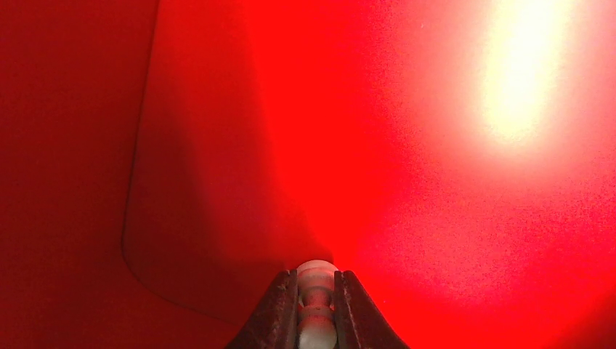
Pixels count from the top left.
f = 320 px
The camera is separated from point x=140, y=179 by 96 mm.
In camera coordinates, point x=236, y=305 has a depth of 115 mm.
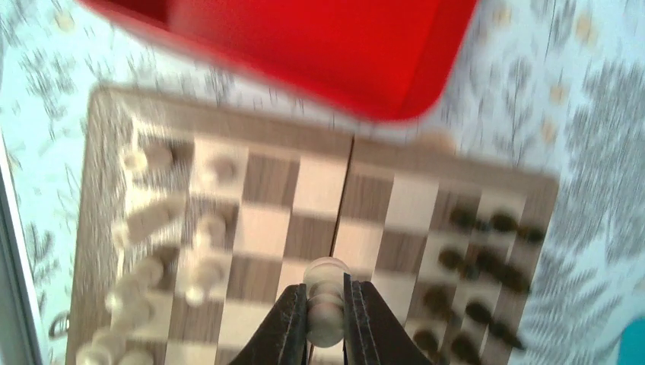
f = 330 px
The camera is separated from point x=276, y=145 by 186 mm.
In camera coordinates, point x=366, y=315 has a depth of 69 mm.
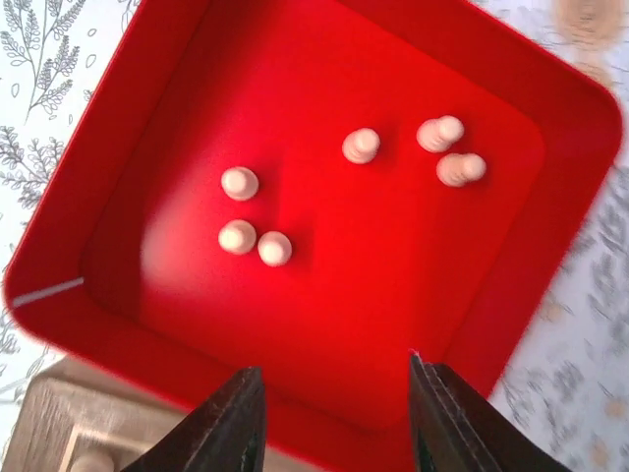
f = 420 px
The camera is separated from point x=203, y=194 by 207 mm.
In camera coordinates, point x=21, y=334 has a depth of 212 mm.
